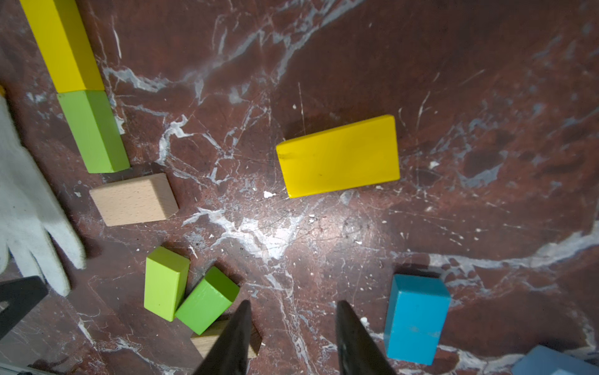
**Please tell me the depth of the point at [86, 53] as seen from the camera.
[A] 8.1 cm [B] 13.0 cm**
B

**Is the point at [500, 201] in excess of 7.1 cm from the lens?
[A] Yes [B] No**
A

**Which of these is closer to the viewer: the point at [222, 55] or the point at [209, 218]?
[A] the point at [222, 55] [B] the point at [209, 218]**
A

**What's the z-distance of the point at [287, 96] from the camera?
[A] 26.1 cm [B] 11.9 cm**
B

